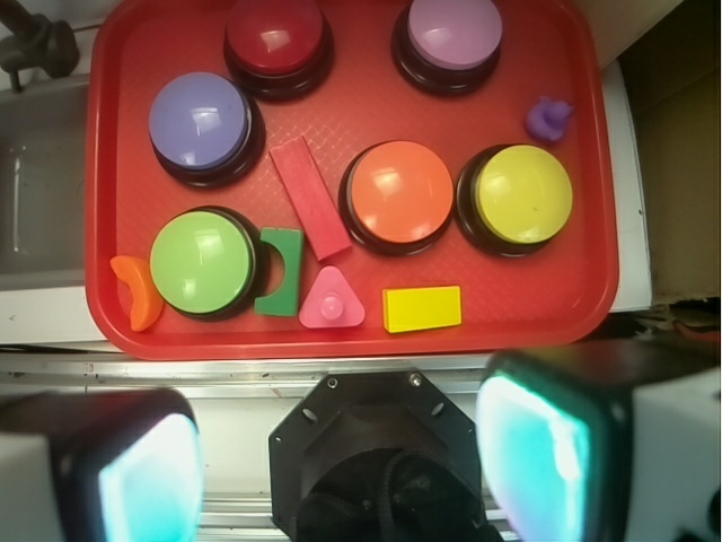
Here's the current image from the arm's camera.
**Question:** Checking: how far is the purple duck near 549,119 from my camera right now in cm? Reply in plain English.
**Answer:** Roughly 28.1 cm.

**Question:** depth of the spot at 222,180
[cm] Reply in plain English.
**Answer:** It's roughly 28.9 cm from the lens.

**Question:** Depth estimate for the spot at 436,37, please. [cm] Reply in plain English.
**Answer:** Looks like 26.8 cm.

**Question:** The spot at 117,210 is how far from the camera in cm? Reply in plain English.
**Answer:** The depth is 29.5 cm.

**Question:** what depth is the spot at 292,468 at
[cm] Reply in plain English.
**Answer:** The spot at 292,468 sits about 26.4 cm away.

